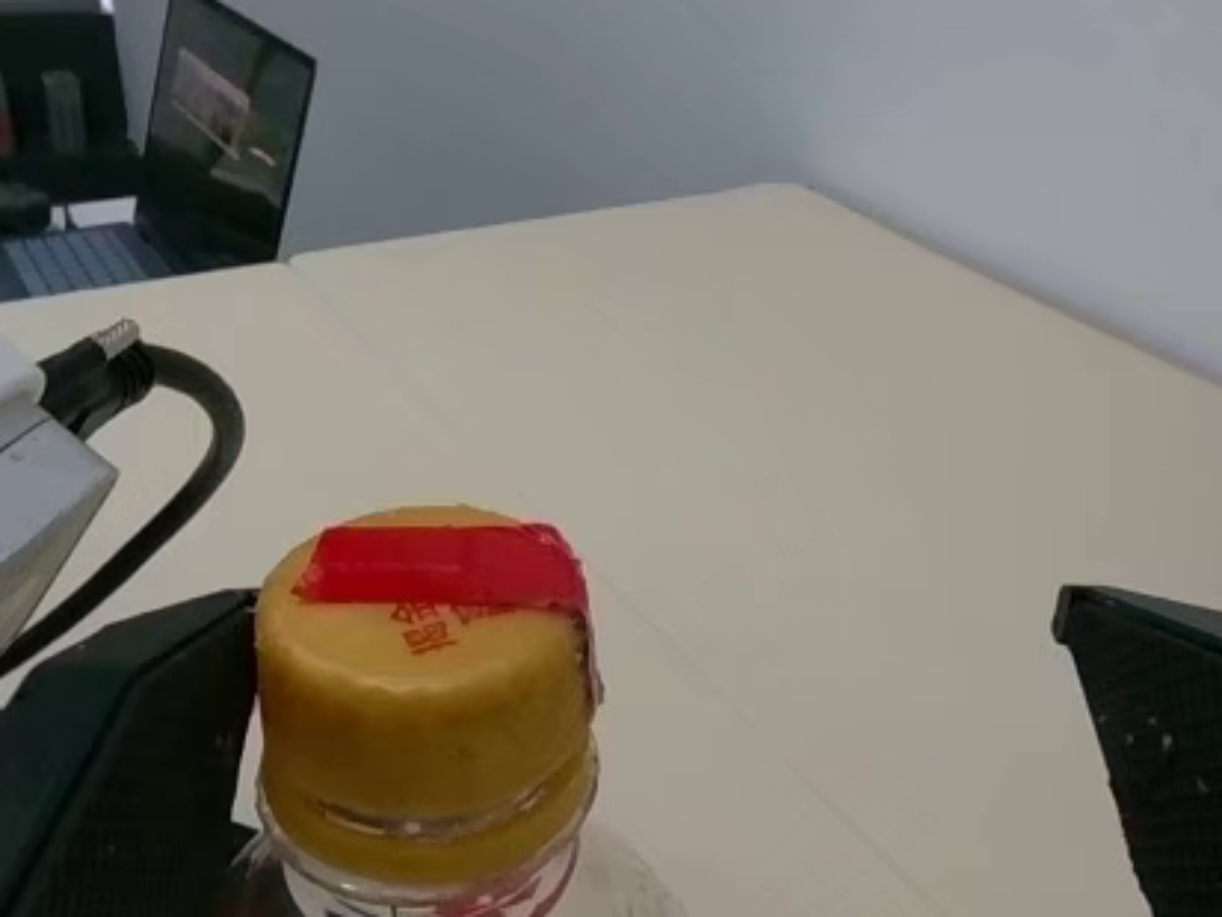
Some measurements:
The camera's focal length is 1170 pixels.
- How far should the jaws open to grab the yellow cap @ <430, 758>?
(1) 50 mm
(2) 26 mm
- 2
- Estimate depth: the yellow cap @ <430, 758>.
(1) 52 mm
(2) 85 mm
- 2
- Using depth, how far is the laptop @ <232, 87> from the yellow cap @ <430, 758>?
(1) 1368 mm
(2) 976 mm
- 2
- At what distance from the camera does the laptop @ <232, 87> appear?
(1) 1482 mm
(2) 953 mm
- 2
